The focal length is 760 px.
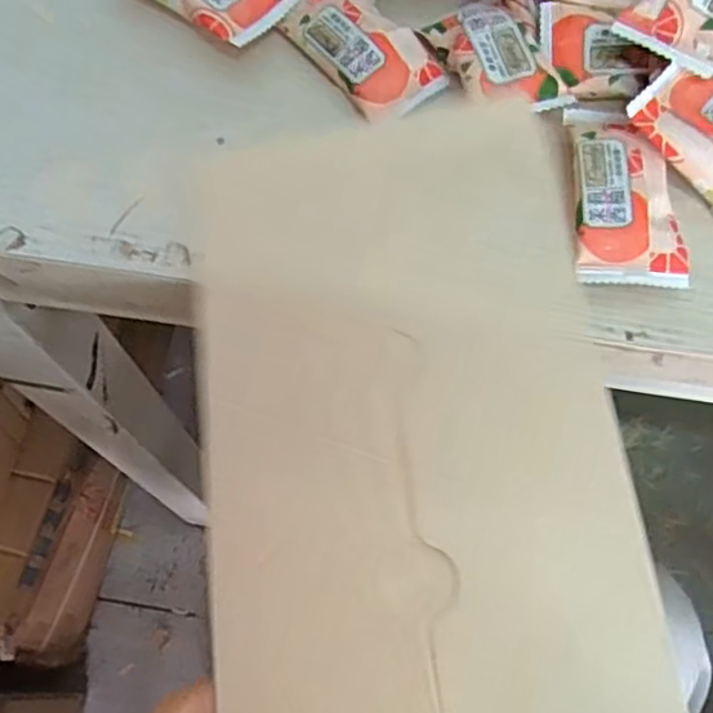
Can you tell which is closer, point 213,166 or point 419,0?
point 213,166

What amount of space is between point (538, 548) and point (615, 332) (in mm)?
91

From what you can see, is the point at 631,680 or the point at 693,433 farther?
the point at 693,433

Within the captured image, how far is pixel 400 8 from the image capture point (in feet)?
1.093

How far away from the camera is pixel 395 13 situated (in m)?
0.333

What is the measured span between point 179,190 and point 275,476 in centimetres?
12.3

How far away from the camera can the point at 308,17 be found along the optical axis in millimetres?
313

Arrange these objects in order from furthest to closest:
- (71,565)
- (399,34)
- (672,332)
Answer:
(71,565), (399,34), (672,332)

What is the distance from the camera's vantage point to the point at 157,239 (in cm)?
28.2

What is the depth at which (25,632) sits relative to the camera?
73.5 centimetres

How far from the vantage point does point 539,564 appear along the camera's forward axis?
0.216 metres

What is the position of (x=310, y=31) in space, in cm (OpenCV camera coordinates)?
(-1.9, -13.2, 31.0)

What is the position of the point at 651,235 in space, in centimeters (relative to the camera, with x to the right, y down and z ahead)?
(10.5, -4.3, 27.1)

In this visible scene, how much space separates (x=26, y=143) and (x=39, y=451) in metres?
0.487

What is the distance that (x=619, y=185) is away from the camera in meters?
0.276

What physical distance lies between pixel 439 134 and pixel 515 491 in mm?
134

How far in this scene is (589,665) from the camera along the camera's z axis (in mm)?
206

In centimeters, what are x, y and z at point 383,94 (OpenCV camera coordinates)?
(1.1, -10.3, 30.0)

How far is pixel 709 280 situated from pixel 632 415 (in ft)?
2.582

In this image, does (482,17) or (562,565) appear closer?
(562,565)

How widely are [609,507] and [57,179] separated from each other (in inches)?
9.04

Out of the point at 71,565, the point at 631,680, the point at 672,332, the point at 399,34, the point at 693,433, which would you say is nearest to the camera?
the point at 631,680

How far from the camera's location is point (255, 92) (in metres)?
0.306
